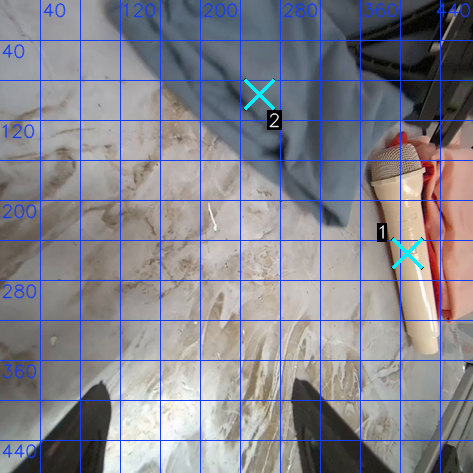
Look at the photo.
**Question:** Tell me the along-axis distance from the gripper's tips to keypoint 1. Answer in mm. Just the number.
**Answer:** 201

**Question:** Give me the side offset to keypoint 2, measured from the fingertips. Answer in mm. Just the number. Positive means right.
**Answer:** +41

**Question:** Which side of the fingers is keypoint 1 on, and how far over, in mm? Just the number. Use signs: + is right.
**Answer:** +234

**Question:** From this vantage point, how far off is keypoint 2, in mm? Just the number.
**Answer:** 179

